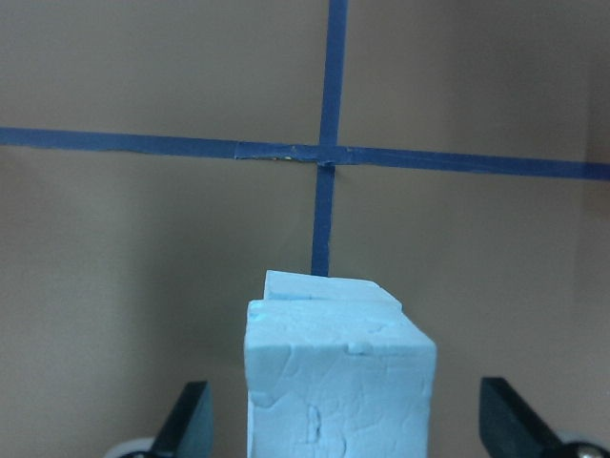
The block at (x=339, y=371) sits 6.8 inches from the camera.
